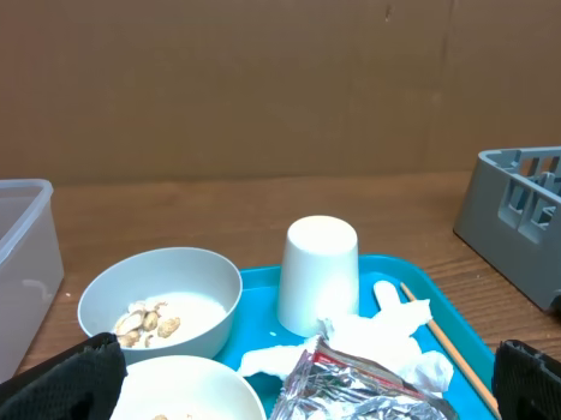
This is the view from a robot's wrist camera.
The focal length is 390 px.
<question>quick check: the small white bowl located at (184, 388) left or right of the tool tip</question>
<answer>left</answer>
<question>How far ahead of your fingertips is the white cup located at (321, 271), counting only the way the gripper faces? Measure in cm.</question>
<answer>18.3 cm</answer>
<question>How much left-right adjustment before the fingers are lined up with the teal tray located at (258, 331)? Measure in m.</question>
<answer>0.043 m left</answer>
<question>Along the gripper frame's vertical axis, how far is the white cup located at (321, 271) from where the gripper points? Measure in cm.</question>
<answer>10.0 cm down</answer>
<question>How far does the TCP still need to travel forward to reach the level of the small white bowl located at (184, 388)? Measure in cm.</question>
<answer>10.4 cm</answer>
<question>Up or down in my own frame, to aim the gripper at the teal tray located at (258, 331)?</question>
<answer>down</answer>
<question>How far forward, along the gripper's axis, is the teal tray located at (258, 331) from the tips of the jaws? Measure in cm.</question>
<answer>18.3 cm</answer>
